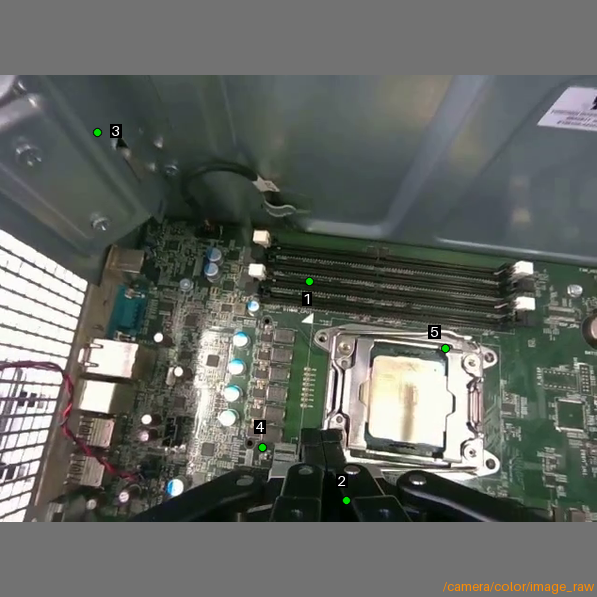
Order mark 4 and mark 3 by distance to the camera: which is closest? Mark 3
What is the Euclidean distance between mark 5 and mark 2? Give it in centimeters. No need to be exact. 13 centimetres
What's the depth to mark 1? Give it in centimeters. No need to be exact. 22 centimetres
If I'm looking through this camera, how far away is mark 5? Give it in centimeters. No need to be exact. 21 centimetres
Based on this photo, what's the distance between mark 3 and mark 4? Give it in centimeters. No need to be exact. 16 centimetres
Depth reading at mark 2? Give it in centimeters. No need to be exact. 9 centimetres
